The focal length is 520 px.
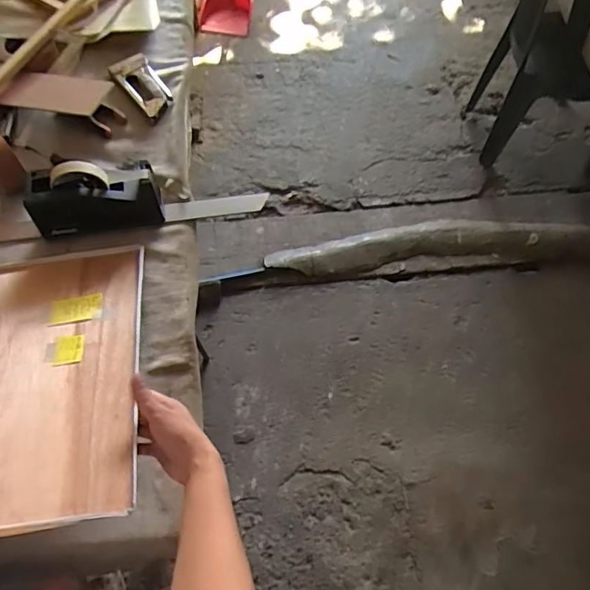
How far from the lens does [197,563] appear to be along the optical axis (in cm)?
44.7

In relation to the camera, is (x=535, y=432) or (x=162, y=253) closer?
(x=162, y=253)

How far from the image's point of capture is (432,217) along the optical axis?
1872mm

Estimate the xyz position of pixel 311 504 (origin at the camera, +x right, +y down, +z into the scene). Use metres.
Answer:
(0.044, 0.560, 1.377)

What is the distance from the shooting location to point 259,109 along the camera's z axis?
206.9 centimetres

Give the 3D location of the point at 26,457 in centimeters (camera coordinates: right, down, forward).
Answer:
(-30.3, 18.3, 57.3)

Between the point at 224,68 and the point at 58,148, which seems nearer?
the point at 58,148

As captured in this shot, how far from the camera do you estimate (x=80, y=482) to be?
0.545 metres

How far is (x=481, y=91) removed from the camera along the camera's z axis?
2119 millimetres

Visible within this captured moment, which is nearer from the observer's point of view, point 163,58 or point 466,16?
point 163,58

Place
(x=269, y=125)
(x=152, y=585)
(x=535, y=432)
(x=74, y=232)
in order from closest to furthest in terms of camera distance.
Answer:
(x=74, y=232) < (x=152, y=585) < (x=535, y=432) < (x=269, y=125)

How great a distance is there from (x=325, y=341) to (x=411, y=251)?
448mm

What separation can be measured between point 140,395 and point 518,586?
3.981 feet

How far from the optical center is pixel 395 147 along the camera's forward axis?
2.033m

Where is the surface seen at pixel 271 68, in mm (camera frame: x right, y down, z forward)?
(-100, -952, 2206)

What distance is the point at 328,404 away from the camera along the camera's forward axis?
1.521m

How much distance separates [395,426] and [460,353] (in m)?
0.318

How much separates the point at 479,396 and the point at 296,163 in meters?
1.049

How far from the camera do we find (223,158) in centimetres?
202.8

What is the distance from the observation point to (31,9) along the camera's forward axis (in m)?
1.159

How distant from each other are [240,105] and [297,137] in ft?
0.915

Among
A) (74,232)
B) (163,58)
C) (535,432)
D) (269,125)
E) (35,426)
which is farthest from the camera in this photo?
(269,125)

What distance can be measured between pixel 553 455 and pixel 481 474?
22.7 cm
